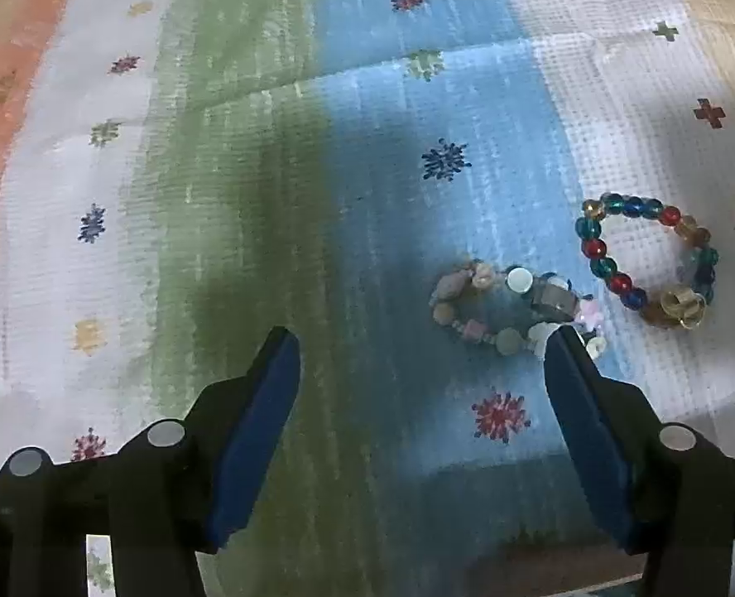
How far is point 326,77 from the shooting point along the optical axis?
9.92 inches

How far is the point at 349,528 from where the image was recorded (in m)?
0.186

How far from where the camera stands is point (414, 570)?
0.178 meters

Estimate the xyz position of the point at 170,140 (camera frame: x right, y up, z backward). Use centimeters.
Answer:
(-11.0, 8.2, -25.4)

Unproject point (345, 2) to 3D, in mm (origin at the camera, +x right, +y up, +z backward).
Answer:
(-17, 176, -268)

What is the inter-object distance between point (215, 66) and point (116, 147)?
0.247ft

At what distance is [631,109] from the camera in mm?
215

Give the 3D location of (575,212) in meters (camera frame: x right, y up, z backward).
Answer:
(0.092, 0.036, -0.209)

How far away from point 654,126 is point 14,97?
0.425m

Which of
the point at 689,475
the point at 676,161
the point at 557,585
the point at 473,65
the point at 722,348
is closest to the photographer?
the point at 689,475

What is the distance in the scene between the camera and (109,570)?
18.9cm

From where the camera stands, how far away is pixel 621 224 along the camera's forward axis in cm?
20.4

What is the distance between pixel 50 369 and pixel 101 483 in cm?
19.0

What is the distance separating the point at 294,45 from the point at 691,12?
0.243 metres

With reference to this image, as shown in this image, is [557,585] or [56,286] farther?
[56,286]

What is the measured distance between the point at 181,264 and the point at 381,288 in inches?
3.77

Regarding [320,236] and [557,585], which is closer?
[557,585]

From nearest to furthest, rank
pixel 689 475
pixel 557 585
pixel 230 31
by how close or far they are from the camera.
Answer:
pixel 689 475 < pixel 557 585 < pixel 230 31

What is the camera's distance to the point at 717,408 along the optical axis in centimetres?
17.6

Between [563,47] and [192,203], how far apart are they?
0.210 m

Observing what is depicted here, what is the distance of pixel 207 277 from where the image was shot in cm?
22.6

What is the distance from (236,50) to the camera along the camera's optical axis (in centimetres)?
26.9

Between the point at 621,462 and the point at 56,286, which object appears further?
the point at 56,286
